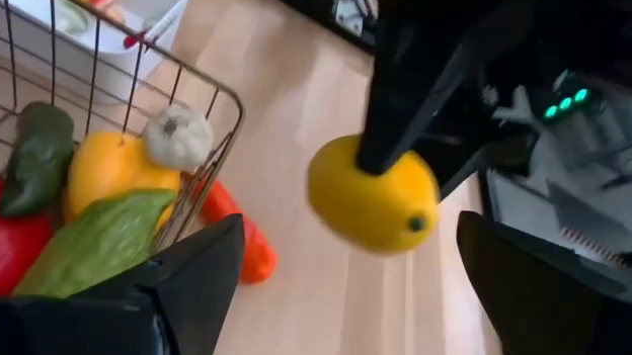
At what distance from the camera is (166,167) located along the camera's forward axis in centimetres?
23.9

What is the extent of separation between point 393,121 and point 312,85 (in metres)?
0.384

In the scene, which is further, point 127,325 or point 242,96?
point 242,96

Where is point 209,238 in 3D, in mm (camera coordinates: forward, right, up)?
(83, -27, -15)

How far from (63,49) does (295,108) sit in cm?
26.0

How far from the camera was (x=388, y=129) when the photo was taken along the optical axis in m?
0.132

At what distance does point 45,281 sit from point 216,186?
0.157 meters

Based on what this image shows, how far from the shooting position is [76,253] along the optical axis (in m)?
0.181

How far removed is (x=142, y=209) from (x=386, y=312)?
0.932ft

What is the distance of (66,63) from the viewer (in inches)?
10.36

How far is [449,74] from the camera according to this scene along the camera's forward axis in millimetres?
128

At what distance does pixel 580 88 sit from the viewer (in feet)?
0.531

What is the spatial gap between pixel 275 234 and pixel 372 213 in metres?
0.232

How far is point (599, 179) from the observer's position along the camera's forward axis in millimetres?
3542

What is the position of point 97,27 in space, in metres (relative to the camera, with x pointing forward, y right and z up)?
(0.226, -0.152, 0.105)

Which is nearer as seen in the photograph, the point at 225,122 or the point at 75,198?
the point at 75,198

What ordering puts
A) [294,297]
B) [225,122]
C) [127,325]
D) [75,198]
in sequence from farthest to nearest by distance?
[225,122] → [294,297] → [75,198] → [127,325]

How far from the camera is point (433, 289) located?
42.3 cm

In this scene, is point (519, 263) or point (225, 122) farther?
point (225, 122)

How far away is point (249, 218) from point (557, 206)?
3352 millimetres

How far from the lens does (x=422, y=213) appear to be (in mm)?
129

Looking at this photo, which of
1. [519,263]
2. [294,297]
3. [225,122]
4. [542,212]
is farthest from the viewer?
[542,212]

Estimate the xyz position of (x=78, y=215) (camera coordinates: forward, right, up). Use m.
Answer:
(0.196, -0.144, -0.023)
